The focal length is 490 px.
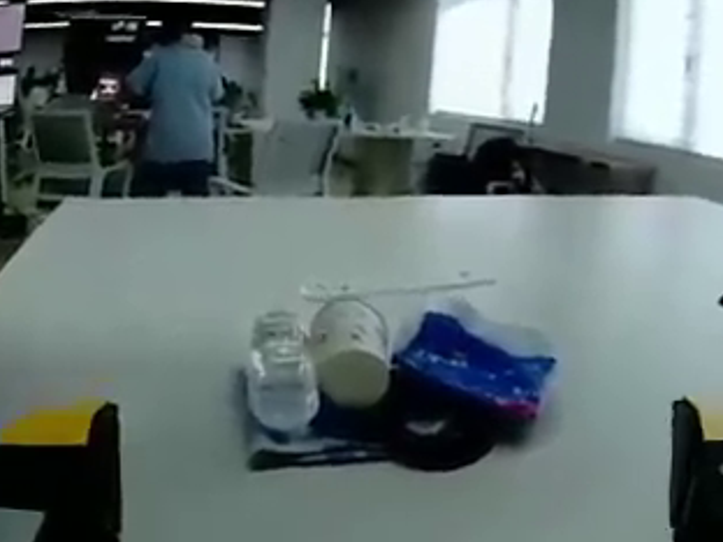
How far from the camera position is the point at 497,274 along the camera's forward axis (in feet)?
2.50

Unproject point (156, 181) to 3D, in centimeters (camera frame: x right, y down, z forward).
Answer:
(-119.4, -48.7, 263.7)

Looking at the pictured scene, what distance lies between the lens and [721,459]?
73mm

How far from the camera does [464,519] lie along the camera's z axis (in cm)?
29.8

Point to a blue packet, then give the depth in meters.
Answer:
[476,360], 0.427 meters

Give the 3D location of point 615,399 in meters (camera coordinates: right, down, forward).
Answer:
(0.249, 0.136, 0.432)

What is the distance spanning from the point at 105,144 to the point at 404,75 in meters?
3.50

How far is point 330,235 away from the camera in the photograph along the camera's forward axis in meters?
0.91

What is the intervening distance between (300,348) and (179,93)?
8.518 ft

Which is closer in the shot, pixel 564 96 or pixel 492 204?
pixel 492 204

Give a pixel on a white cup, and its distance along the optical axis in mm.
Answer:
[351, 348], 358 mm

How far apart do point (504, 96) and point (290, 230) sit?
135.42 inches

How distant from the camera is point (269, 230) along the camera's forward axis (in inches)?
35.79

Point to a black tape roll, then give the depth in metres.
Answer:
(441, 429), 0.381 metres

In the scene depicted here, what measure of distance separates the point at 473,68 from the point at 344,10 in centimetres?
253.3

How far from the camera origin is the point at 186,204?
103.4cm

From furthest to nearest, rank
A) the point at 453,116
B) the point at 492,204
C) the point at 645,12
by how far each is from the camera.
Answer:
the point at 453,116, the point at 645,12, the point at 492,204

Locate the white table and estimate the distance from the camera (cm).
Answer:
(587, 258), 86.9 cm

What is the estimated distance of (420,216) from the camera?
109.9 centimetres

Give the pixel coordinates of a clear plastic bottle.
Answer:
(281, 369)

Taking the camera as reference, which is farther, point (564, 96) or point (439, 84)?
point (439, 84)

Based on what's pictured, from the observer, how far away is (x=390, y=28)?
5237 mm
